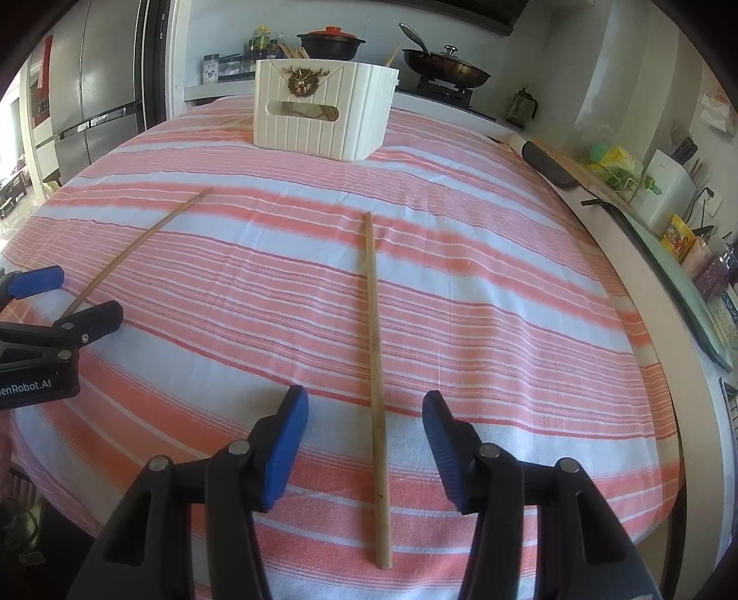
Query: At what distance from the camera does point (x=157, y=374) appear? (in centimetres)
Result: approximately 11.0 centimetres
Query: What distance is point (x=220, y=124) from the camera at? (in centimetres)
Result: approximately 36.1 centimetres
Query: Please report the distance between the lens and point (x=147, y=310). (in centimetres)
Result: approximately 13.2 centimetres
